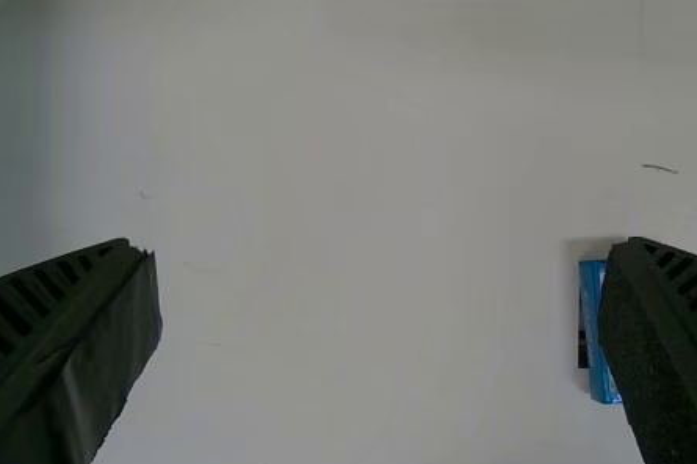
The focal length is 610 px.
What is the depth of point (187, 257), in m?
0.31
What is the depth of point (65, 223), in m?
0.30
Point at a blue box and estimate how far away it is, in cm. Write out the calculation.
Location: (597, 391)
Endpoints: (590, 262), (606, 404)
Size in pixels = √((606 - 590)² + (404 - 262)²) = 143 px
True size ≈ 7.7 cm
Depth = focal length × true size / size in pixels = 610 × 7.7 / 143 = 32.8 cm
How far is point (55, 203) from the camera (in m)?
0.30
